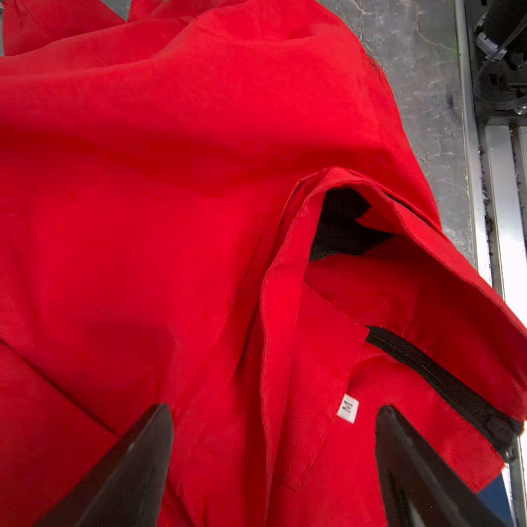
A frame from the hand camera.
Starting at the black zipper seen at (438, 379) in the picture, which horizontal direction leads toward the small white size tag seen at (347, 411), left or right?

left

To find the black zipper seen at (438, 379) in a copy of this photo flipped top-to-bottom, should you look on the left or right?

right

If someone said the metal rail seen at (521, 283) is to the right of the small white size tag seen at (347, 411) in this photo, would they be right?

yes

From the camera's view, which way should the gripper move to reach the metal rail seen at (521, 283): left or right?

right

